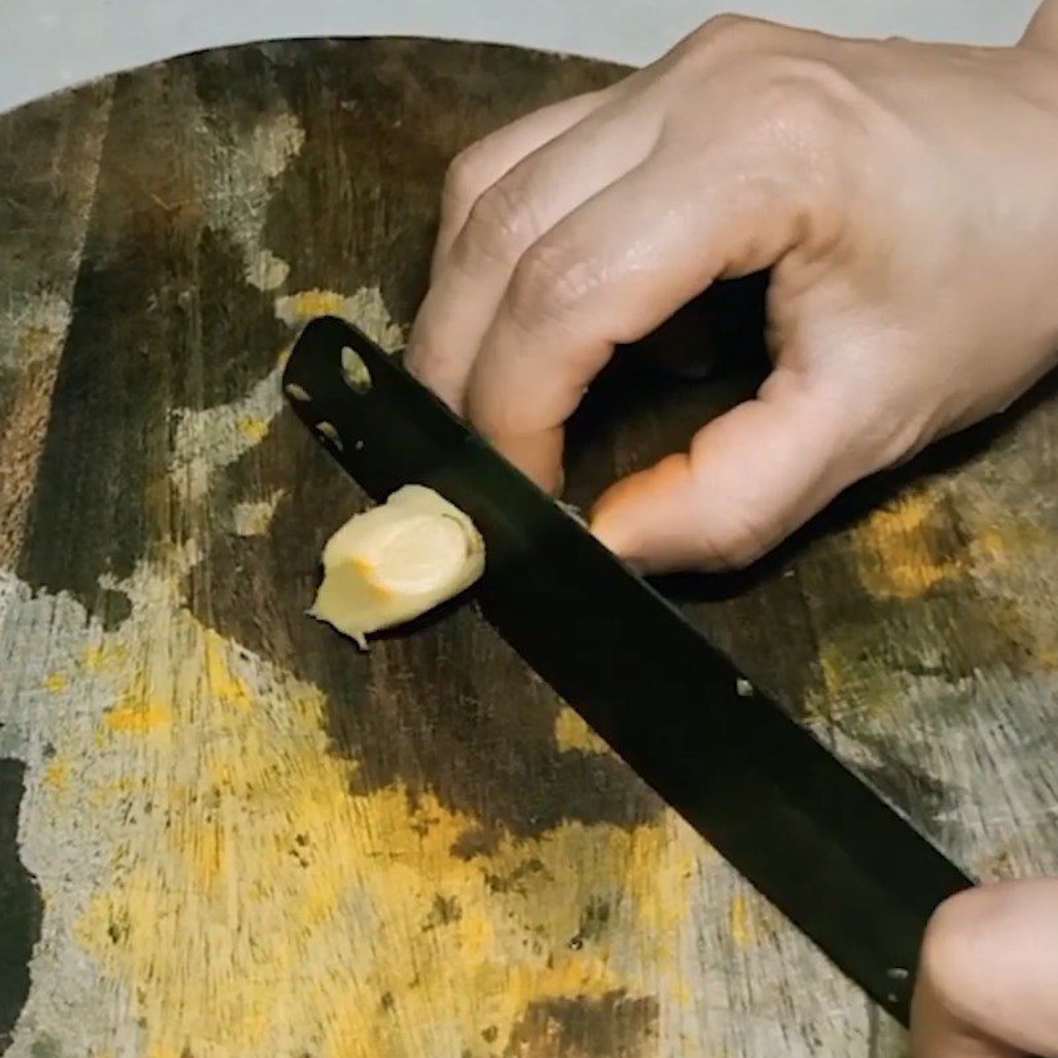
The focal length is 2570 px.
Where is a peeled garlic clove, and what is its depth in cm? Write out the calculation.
Location: (397, 562)
Edge pixels: (311, 615), (468, 519)
Span in the image = √((468 - 311)² + (615 - 519)²) = 184 px
Real span ≈ 3.6 cm
Depth = focal length · real span / span in the image = 2570 · 3.6 / 184 = 50.3 cm
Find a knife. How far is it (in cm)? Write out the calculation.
Location: (643, 676)
Edge pixels: (299, 337), (918, 951)
Span in the image = √((918 - 299)² + (951 - 337)²) = 872 px
Real span ≈ 16.3 cm
Depth = focal length · real span / span in the image = 2570 · 16.3 / 872 = 48.0 cm
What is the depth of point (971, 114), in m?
0.505
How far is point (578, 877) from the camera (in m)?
0.473
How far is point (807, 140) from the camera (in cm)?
48.4
